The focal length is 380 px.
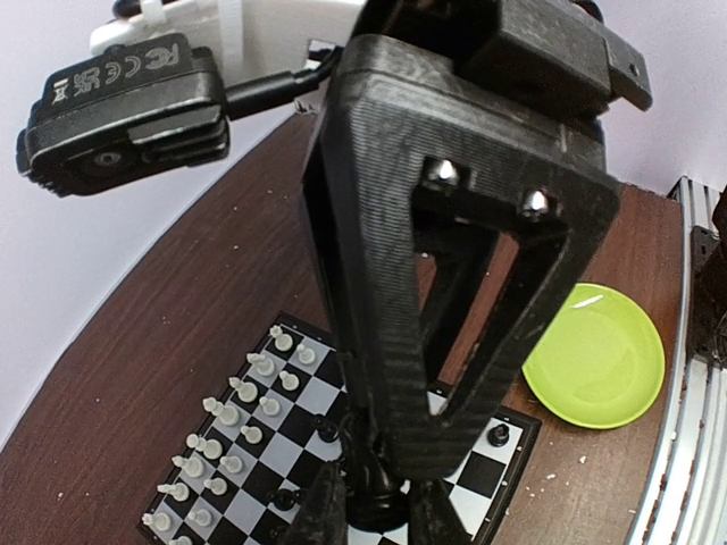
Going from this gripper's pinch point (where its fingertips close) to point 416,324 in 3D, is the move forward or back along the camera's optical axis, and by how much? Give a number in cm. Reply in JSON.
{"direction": "back", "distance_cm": 2.4}

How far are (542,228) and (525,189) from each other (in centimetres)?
1.3

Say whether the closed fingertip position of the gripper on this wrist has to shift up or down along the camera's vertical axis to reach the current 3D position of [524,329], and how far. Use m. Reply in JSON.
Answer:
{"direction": "up", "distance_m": 0.043}

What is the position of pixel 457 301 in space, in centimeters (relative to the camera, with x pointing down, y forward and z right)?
(0.5, 11.4, 2.5)

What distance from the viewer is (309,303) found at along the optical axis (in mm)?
420

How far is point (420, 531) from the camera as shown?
0.226 feet

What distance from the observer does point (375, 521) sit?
81 millimetres

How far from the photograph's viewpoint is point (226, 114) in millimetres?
78

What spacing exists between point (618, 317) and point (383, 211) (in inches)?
14.45

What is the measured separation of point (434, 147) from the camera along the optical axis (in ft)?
0.198

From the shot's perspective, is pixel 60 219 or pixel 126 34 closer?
pixel 126 34

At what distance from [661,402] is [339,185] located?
37.6 cm

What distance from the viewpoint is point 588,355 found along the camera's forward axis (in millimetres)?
321

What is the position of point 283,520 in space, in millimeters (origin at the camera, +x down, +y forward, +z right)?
(196, 271, -75)

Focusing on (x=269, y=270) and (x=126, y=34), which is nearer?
(x=126, y=34)

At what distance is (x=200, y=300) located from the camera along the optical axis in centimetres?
45.3

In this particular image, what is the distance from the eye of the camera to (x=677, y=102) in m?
0.371

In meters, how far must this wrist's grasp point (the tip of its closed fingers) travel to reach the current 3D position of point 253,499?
0.256

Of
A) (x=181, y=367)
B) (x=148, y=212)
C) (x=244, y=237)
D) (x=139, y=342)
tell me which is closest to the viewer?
(x=181, y=367)

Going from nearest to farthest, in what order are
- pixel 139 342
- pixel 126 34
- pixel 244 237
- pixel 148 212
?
pixel 126 34 → pixel 139 342 → pixel 244 237 → pixel 148 212

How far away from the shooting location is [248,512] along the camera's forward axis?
278 millimetres

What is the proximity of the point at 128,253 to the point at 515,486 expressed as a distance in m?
0.613

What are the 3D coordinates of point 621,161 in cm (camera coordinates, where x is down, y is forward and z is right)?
(-18.8, 48.4, 38.1)

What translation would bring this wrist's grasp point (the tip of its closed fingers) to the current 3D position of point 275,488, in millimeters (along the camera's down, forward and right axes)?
(122, 196, -85)

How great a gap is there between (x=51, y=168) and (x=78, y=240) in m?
0.531

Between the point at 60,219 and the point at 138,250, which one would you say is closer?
the point at 60,219

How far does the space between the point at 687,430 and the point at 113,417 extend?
0.618m
